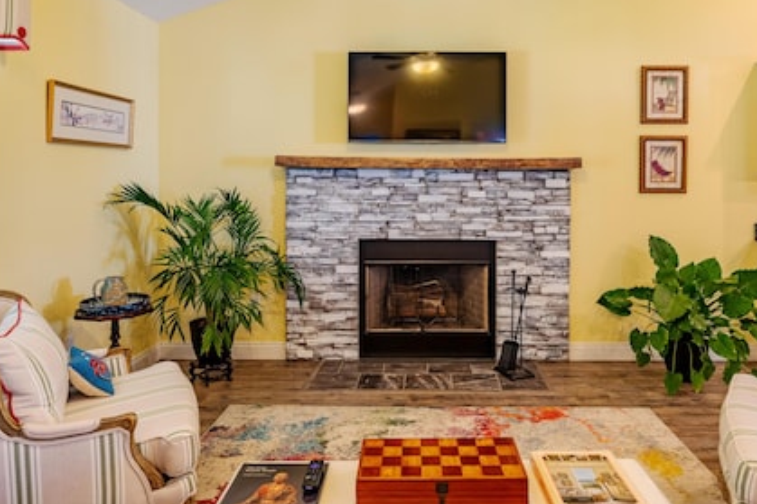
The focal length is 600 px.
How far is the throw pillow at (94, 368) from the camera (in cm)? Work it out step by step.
Edges: (88, 351), (88, 396)
Real size ≈ 18.0 cm
Size in pixels = 396 - 351 = 45 px
Depth = focal length · real size / size in pixels = 600 · 18.0 / 45 = 240.0 cm
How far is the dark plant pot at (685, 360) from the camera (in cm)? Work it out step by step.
Edges: (684, 336), (684, 383)
Real size ≈ 29.0 cm
Size in pixels = 383 - 336 = 47 px
Depth = focal length · real size / size in pixels = 600 · 29.0 / 47 = 370.2 cm
